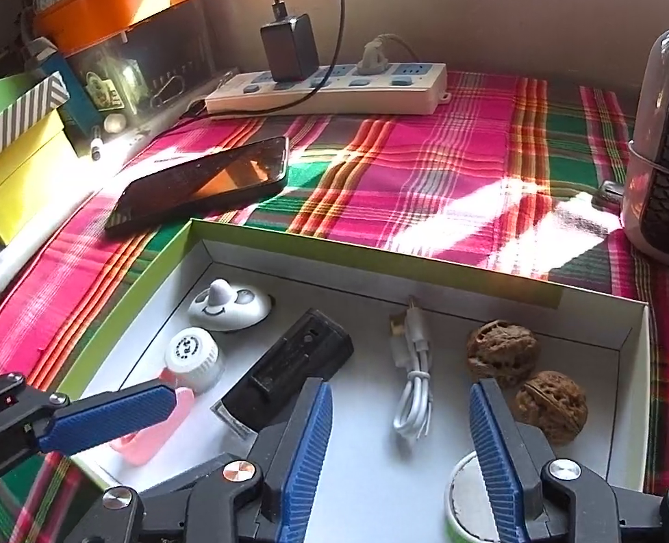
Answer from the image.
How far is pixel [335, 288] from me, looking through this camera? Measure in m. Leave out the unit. 0.217
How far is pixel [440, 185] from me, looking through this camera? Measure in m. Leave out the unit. 0.266
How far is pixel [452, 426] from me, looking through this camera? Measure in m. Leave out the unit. 0.156
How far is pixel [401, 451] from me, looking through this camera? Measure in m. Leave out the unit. 0.155
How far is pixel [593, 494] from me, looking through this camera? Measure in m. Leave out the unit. 0.060
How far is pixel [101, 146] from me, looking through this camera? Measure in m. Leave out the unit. 0.475
